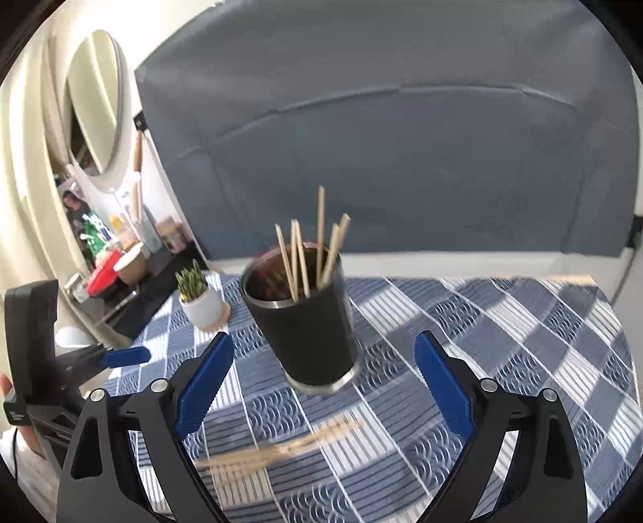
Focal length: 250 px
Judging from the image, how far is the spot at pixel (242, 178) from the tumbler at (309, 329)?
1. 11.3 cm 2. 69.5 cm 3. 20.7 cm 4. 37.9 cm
4.
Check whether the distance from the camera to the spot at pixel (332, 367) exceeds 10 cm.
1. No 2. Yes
2.
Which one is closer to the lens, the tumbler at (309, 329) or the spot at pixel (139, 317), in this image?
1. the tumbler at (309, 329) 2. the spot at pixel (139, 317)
1.
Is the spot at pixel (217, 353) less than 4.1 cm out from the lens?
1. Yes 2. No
2.
